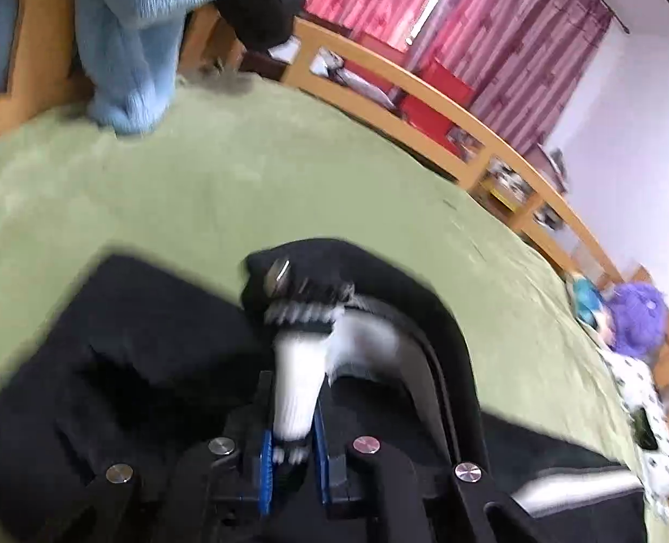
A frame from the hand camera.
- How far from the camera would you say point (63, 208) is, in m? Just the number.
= 0.234
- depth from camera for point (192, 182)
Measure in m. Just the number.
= 0.371
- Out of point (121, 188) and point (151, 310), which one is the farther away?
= point (121, 188)
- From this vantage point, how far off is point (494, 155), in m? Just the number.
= 0.998
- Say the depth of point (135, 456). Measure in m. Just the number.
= 0.141
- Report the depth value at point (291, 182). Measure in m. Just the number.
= 0.500
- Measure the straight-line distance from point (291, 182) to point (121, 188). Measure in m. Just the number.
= 0.263
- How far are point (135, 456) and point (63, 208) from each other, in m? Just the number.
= 0.241
